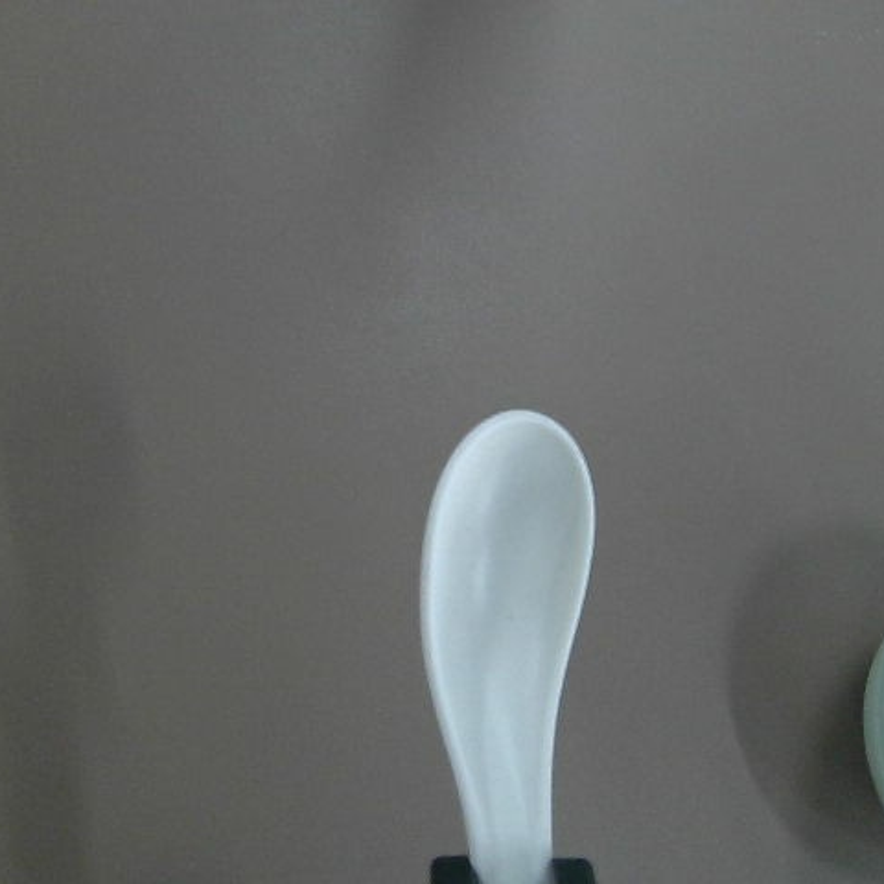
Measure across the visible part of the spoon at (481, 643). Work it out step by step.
Actual size: about 3.0 cm
Opposite edges: (421, 636), (568, 654)
Apparent size = sqrt((568 - 421)^2 + (654 - 636)^2) = 148 px
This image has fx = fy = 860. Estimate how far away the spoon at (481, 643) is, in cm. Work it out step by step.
Depth = focal length * actual size / apparent size = 860 * 3.0 / 148 = 17.4 cm
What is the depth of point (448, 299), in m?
0.332
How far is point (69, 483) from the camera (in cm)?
26.7
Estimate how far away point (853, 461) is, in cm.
37.7
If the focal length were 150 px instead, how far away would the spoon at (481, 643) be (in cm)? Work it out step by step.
Depth = focal length * actual size / apparent size = 150 * 3.0 / 148 = 3.0 cm
